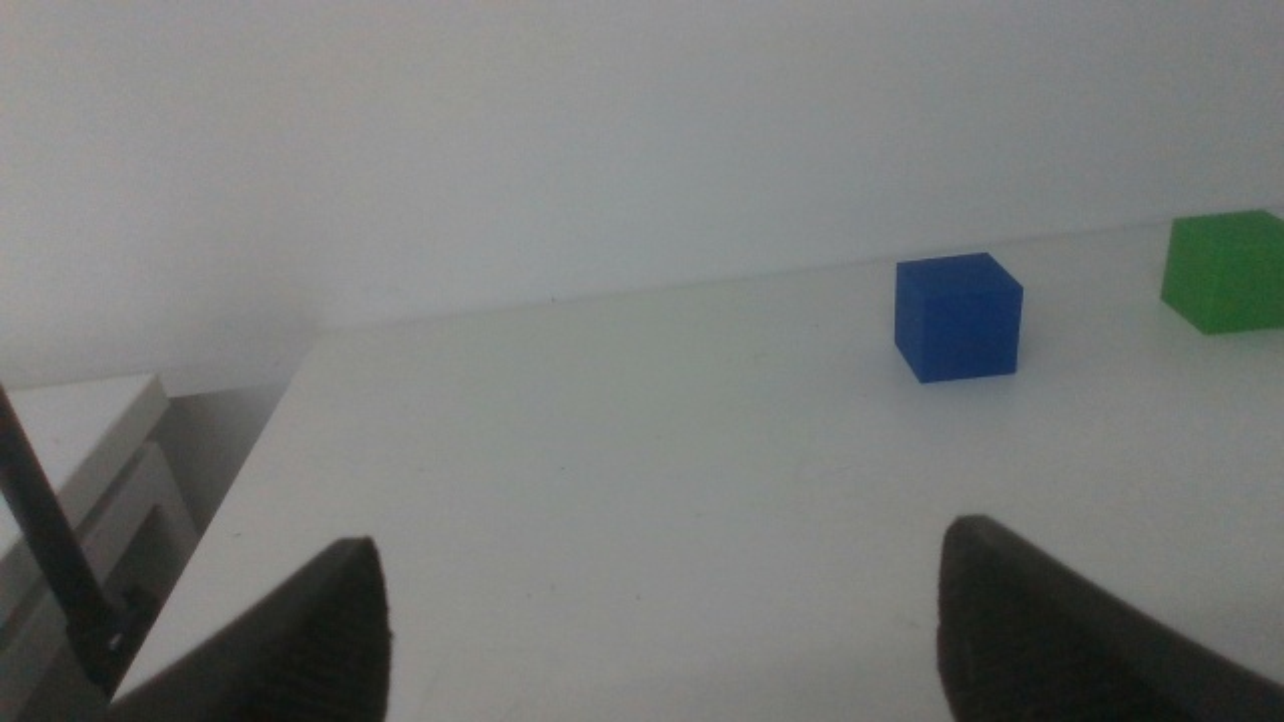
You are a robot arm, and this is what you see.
[request] Someone meant to say 'the left one' of the blue cube near x=955, y=291 and the green cube near x=1224, y=273, as the camera sees them, but said 'the right one' by mistake. Which did they intend, the blue cube near x=955, y=291 or the green cube near x=1224, y=273?
A: the green cube B: the blue cube
[reply] B
[request] To make the green cube near x=1224, y=273 bump the blue cube near x=955, y=291 by a sideways shove, should the shove go rightward or leftward, as the camera sees it?
A: rightward B: leftward
[reply] B
